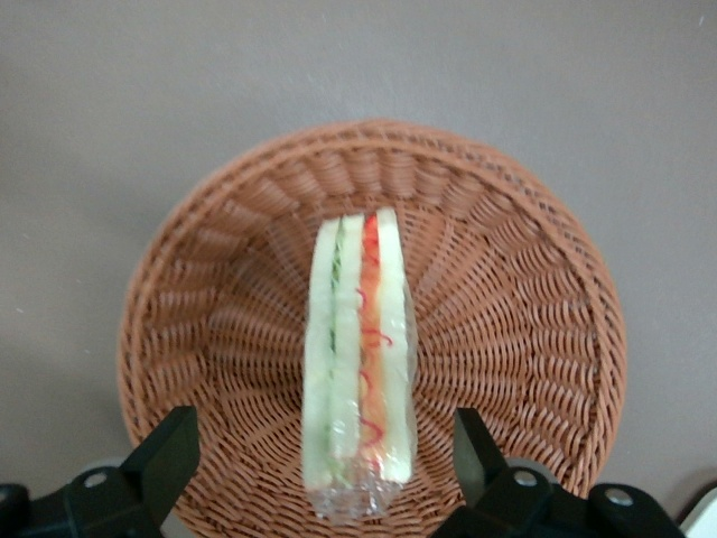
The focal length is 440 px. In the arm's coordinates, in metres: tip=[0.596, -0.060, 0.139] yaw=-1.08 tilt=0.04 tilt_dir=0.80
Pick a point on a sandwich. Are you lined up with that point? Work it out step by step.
Sandwich: at (361, 359)
Spot straight below the gripper: (334, 384)
Error right in the picture: about 0.012 m
Error up in the picture: about 0.010 m
Picture right, in the arm's axes = (cos(yaw), sin(yaw)) = (cos(-1.08), sin(-1.08)) = (0.471, -0.882)
Picture up, in the arm's axes = (-sin(yaw), cos(yaw)) = (0.882, 0.471)
Move = error right * picture right + error up * picture up = 0.012 * (0.471, -0.882) + 0.010 * (0.882, 0.471) = (0.014, -0.006) m
Goal = tip + move = (0.596, -0.060) + (0.014, -0.006) = (0.610, -0.066) m
Distance to move = sqrt(0.014^2 + (-0.006)^2) = 0.015 m
Lined up (within 0.02 m)? 0.015 < 0.02, so yes
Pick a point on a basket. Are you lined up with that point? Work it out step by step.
Basket: at (504, 270)
Spot straight below the gripper: (334, 384)
Error right in the picture: about 0.105 m
Error up in the picture: about 0.039 m
Picture right, in the arm's axes = (cos(yaw), sin(yaw)) = (cos(-1.08), sin(-1.08)) = (0.471, -0.882)
Picture up, in the arm's axes = (-sin(yaw), cos(yaw)) = (0.882, 0.471)
Move = error right * picture right + error up * picture up = 0.105 * (0.471, -0.882) + 0.039 * (0.882, 0.471) = (0.084, -0.074) m
Goal = tip + move = (0.596, -0.060) + (0.084, -0.074) = (0.680, -0.134) m
Distance to move = sqrt(0.084^2 + (-0.074)^2) = 0.112 m
Lined up (within 0.02 m)? 0.112 >= 0.02, so no
